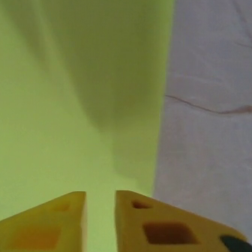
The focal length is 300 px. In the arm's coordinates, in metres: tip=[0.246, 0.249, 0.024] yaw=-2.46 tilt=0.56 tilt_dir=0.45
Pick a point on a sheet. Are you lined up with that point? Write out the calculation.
Sheet: at (10, 65)
Where the gripper would land: (120, 184)
Offset right in the picture ≈ -0.046 m
Offset up in the picture ≈ 0.039 m
Picture right, in the arm's axes = (cos(yaw), sin(yaw)) = (cos(-2.46), sin(-2.46)) = (-0.777, -0.630)
Picture up, in the arm's axes = (-sin(yaw), cos(yaw)) = (0.630, -0.777)
Move = offset right × picture right + offset up × picture up = -0.046 × (-0.777, -0.630) + 0.039 × (0.630, -0.777) = (0.060, -0.001) m
Goal = tip + move = (0.246, 0.249) + (0.060, -0.001) = (0.306, 0.248) m
Distance to move = √(0.060² + (-0.001)²) = 0.060 m
Lined up (within 0.02 m)? 0.060 ≥ 0.02, so no
